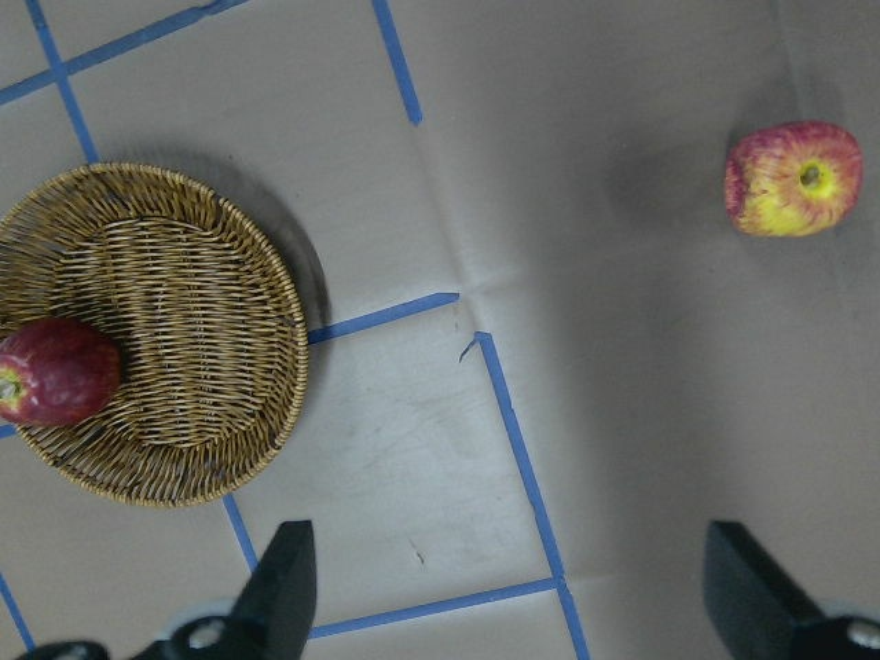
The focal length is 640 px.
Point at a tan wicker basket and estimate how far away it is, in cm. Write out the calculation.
Location: (127, 248)
Opposite edges: (153, 505), (154, 167)
Size in pixels = sqrt((154 - 153)**2 + (505 - 167)**2) = 338 px
Actual size ~ 24.9 cm
Depth = focal length * actual size / size in pixels = 640 * 24.9 / 338 = 47.1 cm
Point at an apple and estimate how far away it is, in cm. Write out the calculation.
Location: (792, 175)
Opposite edges: (793, 123), (793, 235)
Size in pixels = 235 - 123 = 112 px
Actual size ~ 6.5 cm
Depth = focal length * actual size / size in pixels = 640 * 6.5 / 112 = 37.1 cm
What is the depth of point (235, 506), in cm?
51.6
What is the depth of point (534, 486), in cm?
48.5
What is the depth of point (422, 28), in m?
0.42
